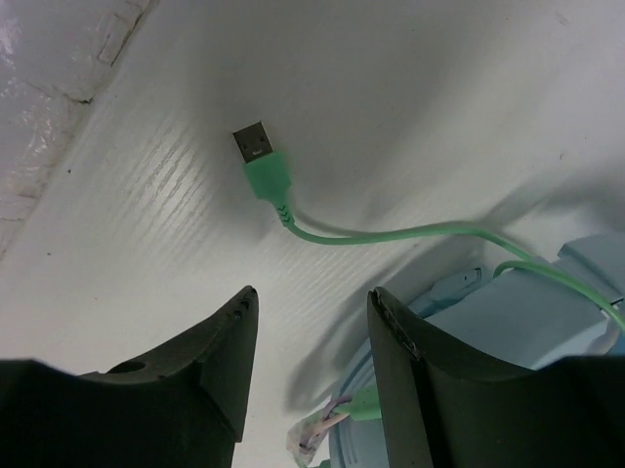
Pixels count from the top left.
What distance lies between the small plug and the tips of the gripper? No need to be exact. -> My estimate: 6 cm.
